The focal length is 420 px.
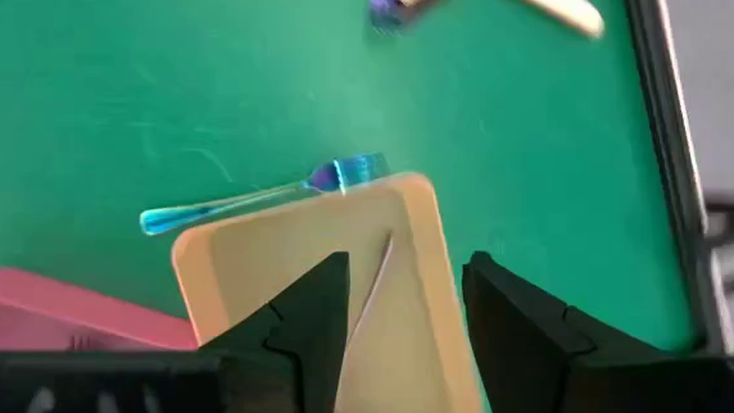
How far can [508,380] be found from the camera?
3.08 inches

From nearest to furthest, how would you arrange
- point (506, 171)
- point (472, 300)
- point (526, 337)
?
point (526, 337), point (472, 300), point (506, 171)

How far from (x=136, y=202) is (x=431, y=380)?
0.992 feet

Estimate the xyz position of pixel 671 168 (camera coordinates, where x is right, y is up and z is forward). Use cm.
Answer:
(30.7, 3.8, 41.6)

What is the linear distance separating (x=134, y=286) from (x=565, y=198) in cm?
39.4

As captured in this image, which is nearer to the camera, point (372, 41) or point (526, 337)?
point (526, 337)

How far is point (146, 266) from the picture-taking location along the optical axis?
13.12 inches

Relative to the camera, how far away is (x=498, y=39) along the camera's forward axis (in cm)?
38.5

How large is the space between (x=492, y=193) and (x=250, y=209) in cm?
22.1

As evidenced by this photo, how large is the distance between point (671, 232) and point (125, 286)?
0.518m

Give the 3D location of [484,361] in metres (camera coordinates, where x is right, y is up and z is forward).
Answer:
(0.025, -0.033, 0.090)

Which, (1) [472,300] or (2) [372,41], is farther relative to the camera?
(2) [372,41]

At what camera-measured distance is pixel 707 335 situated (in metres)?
0.433

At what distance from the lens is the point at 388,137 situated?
1.207 feet

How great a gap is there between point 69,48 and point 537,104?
15.81 inches

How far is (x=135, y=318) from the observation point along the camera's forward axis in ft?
1.059

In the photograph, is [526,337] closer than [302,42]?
Yes

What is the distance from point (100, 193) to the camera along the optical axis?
32.4 centimetres

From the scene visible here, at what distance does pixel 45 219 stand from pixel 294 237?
0.192m

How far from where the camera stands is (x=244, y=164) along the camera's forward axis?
34.2cm

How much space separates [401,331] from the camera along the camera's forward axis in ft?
1.255

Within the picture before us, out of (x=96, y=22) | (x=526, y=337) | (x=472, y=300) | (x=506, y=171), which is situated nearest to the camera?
(x=526, y=337)

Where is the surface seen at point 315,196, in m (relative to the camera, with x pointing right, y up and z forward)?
(-0.045, 0.008, 0.359)
